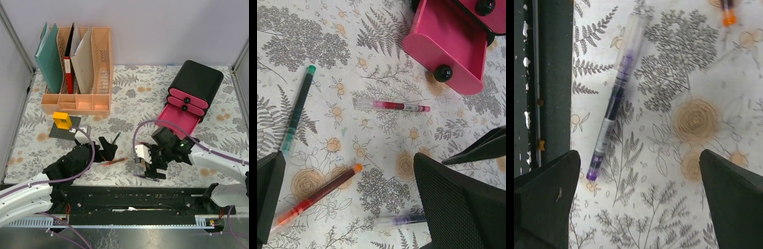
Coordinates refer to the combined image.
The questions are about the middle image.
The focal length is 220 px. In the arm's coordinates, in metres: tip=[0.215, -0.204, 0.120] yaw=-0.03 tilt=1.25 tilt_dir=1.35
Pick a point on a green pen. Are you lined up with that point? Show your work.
Green pen: at (298, 109)
Spot straight below the gripper: (297, 172)
Gap right in the picture ≈ -0.007 m
Gap up in the picture ≈ 0.069 m
Picture right, in the arm's axes = (cos(yaw), sin(yaw)) = (cos(-0.03), sin(-0.03)) = (1.000, -0.030)
Picture up, in the arm's axes = (-sin(yaw), cos(yaw)) = (0.030, 1.000)
Move = gap right × picture right + gap up × picture up = -0.007 × (1.000, -0.030) + 0.069 × (0.030, 1.000) = (-0.005, 0.069) m
Target = tip + move = (0.215, -0.204) + (-0.005, 0.069) = (0.210, -0.135) m
Length of the move = √((-0.005)² + 0.069²) = 0.069 m
Lined up (within 0.02 m)? 0.069 ≥ 0.02, so no
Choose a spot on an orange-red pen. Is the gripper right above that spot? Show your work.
Orange-red pen: at (319, 194)
Spot straight below the gripper: (297, 172)
Gap right in the picture ≈ 0.024 m
Gap up in the picture ≈ -0.023 m
Picture right, in the arm's axes = (cos(yaw), sin(yaw)) = (cos(-0.03), sin(-0.03)) = (1.000, -0.030)
Picture up, in the arm's axes = (-sin(yaw), cos(yaw)) = (0.030, 1.000)
Move = gap right × picture right + gap up × picture up = 0.024 × (1.000, -0.030) + (-0.023) × (0.030, 1.000) = (0.023, -0.024) m
Target = tip + move = (0.215, -0.204) + (0.023, -0.024) = (0.238, -0.228) m
Length of the move = √(0.023² + (-0.024)²) = 0.033 m
Lined up (within 0.02 m)? 0.033 ≥ 0.02, so no
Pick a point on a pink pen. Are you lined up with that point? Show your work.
Pink pen: at (392, 106)
Spot straight below the gripper: (297, 172)
Gap right in the picture ≈ 0.128 m
Gap up in the picture ≈ 0.102 m
Picture right, in the arm's axes = (cos(yaw), sin(yaw)) = (cos(-0.03), sin(-0.03)) = (1.000, -0.030)
Picture up, in the arm's axes = (-sin(yaw), cos(yaw)) = (0.030, 1.000)
Move = gap right × picture right + gap up × picture up = 0.128 × (1.000, -0.030) + 0.102 × (0.030, 1.000) = (0.131, 0.098) m
Target = tip + move = (0.215, -0.204) + (0.131, 0.098) = (0.346, -0.106) m
Length of the move = √(0.131² + 0.098²) = 0.164 m
Lined up (within 0.02 m)? 0.164 ≥ 0.02, so no
